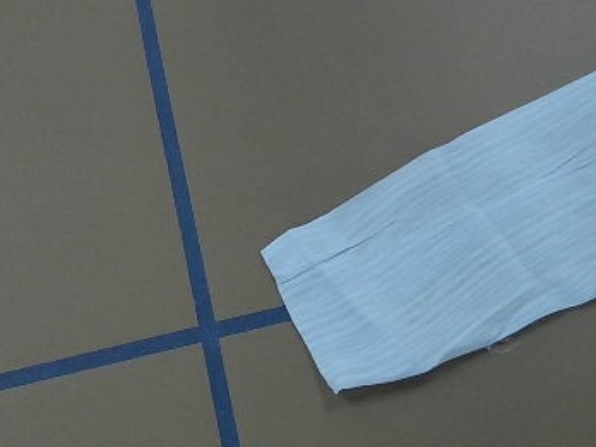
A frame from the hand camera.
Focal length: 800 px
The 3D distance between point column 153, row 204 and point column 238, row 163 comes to 59 mm.
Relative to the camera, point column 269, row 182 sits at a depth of 497 mm.
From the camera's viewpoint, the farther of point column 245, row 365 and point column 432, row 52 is point column 432, row 52.
